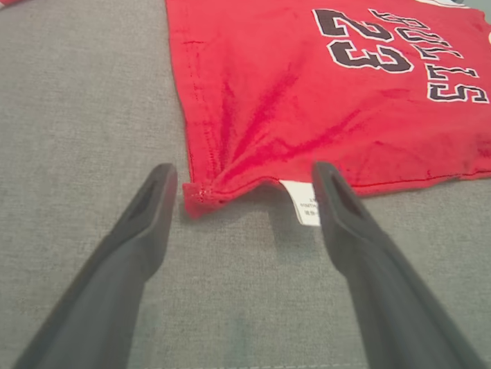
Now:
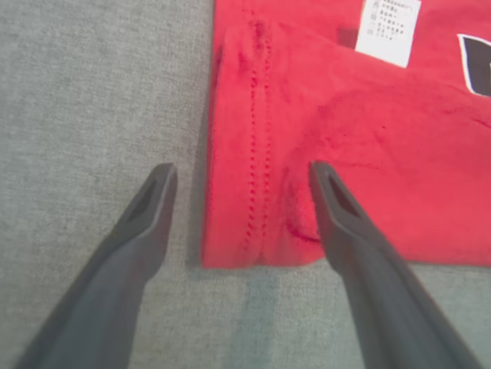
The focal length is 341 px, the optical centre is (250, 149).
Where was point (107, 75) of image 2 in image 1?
[109, 153]
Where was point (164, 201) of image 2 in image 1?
on the gripper
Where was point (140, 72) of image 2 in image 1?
[130, 149]
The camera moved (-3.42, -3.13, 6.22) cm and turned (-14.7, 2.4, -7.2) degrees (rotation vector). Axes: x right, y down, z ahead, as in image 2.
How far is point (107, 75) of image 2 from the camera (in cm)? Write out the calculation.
Same point in image 1: (109, 153)
Lens distortion: small
Corrected for the turn = (109, 153) rotated by (14.7, -2.4, 7.2) degrees = (93, 43)
Shift in y = 43 − 75 = -32 px
Pixels from centre = 43 − 149 = -106 px
Depth = (focal length × move down − pixels from centre × move ahead) / shift = (341 × (-3.13) − (-106) × 6.22) / (-32) = (-1067.33 − (-659.32)) / (-32) = -408.01 / (-32) = 12.8 cm
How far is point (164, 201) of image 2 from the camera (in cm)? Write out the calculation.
Same point in image 1: it moves with the camera, so can't triangulate
Depth ≈ 8.8 cm
